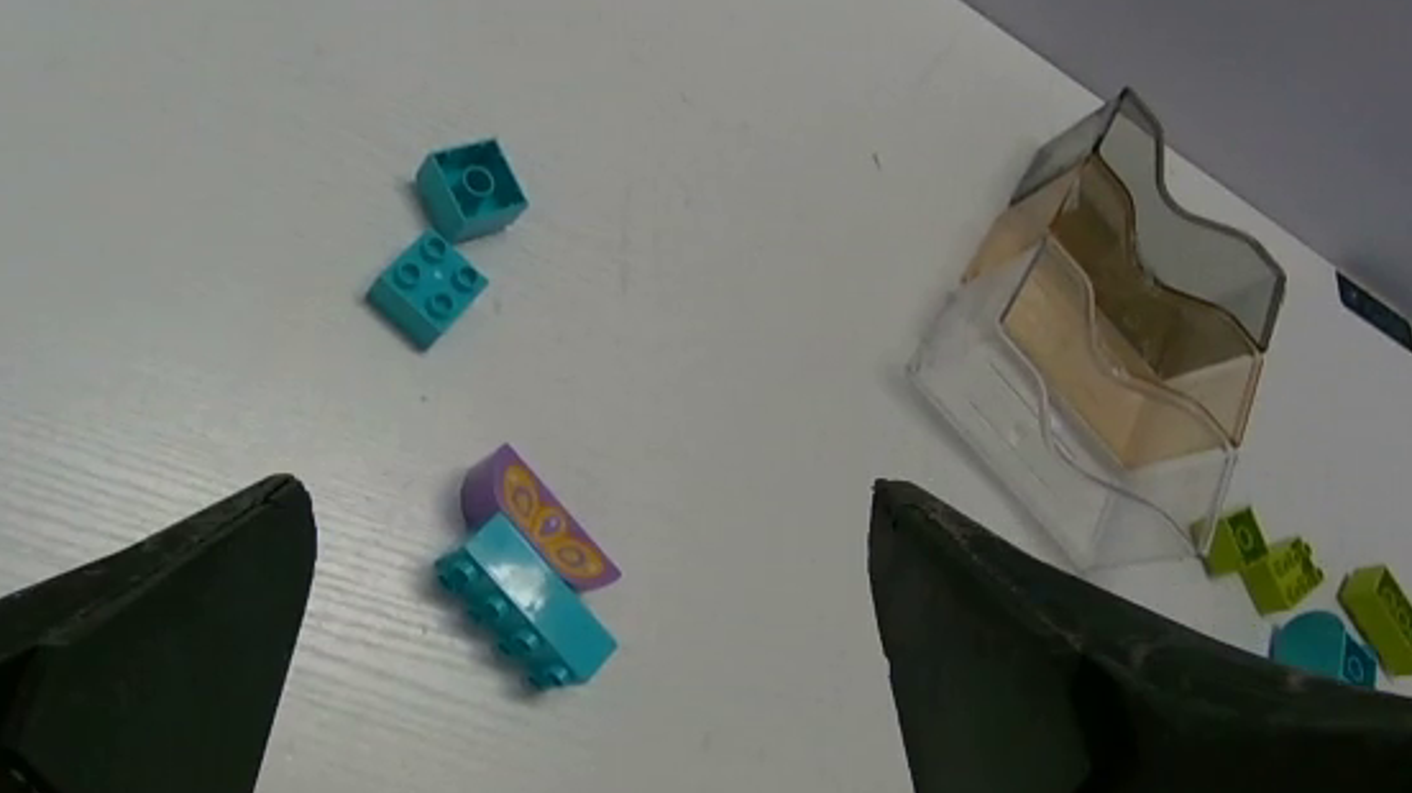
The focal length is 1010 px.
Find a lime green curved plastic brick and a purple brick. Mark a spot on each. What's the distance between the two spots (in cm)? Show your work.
Lime green curved plastic brick: at (1377, 607), depth ~ 63.2 cm
Purple brick: at (502, 487), depth ~ 35.1 cm
Offset across the image ~ 53.3 cm
Depth offset = 63.2 - 35.1 = 28.1 cm
Straight-line distance = sqrt(offset across the image**2 + depth offset**2) = sqrt(53.3**2 + 28.1**2) = 60.3 cm
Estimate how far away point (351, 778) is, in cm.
32.6
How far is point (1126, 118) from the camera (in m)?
0.596
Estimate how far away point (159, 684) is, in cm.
10.1
